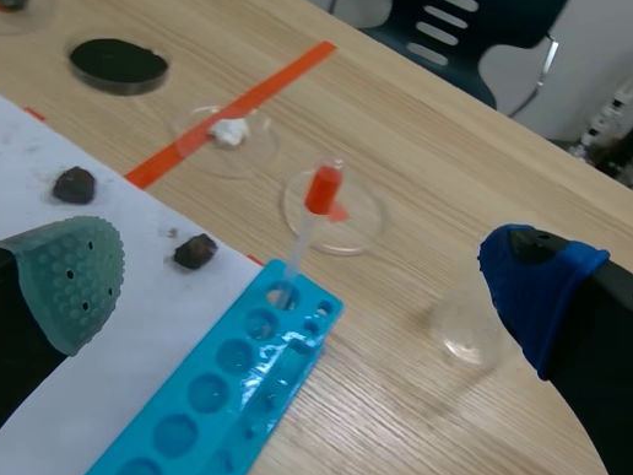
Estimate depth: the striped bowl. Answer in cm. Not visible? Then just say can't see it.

can't see it

Give the pixel coordinates of a dropper. Not visible? Then just say can't see it.

(x=313, y=216)

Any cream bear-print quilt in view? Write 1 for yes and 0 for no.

0

Camera-to-surface at (x=166, y=176) range (cm)?

38.8 centimeters

